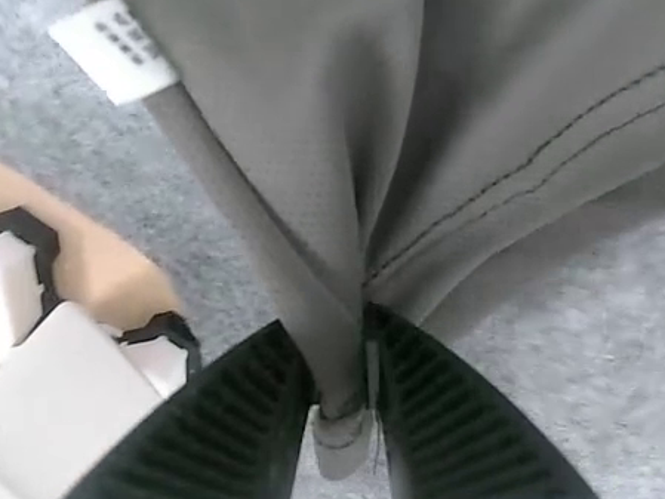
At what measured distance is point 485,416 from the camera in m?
0.098

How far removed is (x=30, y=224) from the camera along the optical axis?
20.3 centimetres

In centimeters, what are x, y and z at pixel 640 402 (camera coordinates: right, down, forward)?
(8.6, 4.3, 18.3)

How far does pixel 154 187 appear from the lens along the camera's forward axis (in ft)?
0.614

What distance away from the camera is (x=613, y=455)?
7.73 inches

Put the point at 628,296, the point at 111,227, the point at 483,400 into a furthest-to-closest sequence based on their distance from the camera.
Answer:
the point at 111,227, the point at 628,296, the point at 483,400

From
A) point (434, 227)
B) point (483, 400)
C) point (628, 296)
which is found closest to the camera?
point (483, 400)

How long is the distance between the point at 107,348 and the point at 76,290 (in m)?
0.046

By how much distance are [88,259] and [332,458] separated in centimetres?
11.1

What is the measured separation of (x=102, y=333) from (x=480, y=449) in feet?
0.397

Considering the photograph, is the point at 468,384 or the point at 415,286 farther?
the point at 415,286

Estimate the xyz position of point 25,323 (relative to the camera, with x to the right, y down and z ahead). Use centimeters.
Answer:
(-9.1, 2.2, 21.1)

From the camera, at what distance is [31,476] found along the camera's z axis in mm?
154

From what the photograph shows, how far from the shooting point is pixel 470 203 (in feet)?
0.455

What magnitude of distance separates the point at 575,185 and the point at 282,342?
68mm

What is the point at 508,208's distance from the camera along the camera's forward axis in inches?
5.41

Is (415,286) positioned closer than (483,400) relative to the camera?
No

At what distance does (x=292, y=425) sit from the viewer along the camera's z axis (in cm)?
10.7

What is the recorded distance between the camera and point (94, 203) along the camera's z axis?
196 mm

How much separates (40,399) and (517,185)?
120 mm

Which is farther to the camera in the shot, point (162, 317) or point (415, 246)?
point (162, 317)

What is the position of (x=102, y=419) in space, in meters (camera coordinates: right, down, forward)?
(-0.055, 0.041, 0.171)

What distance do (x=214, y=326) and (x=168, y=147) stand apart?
59mm
